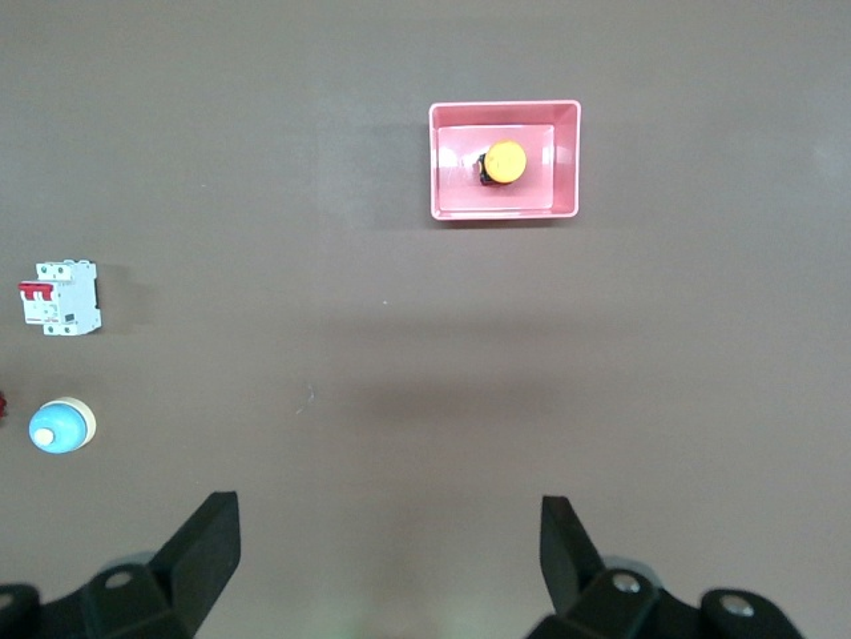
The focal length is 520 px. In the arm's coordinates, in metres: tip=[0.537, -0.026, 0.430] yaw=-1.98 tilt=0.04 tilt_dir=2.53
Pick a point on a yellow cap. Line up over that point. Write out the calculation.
Yellow cap: at (507, 156)
Spot straight below the gripper: (418, 314)
Offset right in the picture ~ 0.088 m
Offset up in the picture ~ 0.160 m
Picture right, in the arm's axes = (cos(yaw), sin(yaw)) = (cos(-1.98), sin(-1.98)) = (-0.398, -0.917)
Picture up, in the arm's axes = (-sin(yaw), cos(yaw)) = (0.917, -0.398)
Move = offset right * picture right + offset up * picture up = 0.088 * (-0.398, -0.917) + 0.160 * (0.917, -0.398) = (0.112, -0.144) m
New position = tip + move = (0.537, -0.026) + (0.112, -0.144) = (0.649, -0.170) m
Length of the move = sqrt(0.112**2 + (-0.144)**2) = 0.182 m
Lined up to begin with (within 0.02 m)? 0.182 >= 0.02, so no
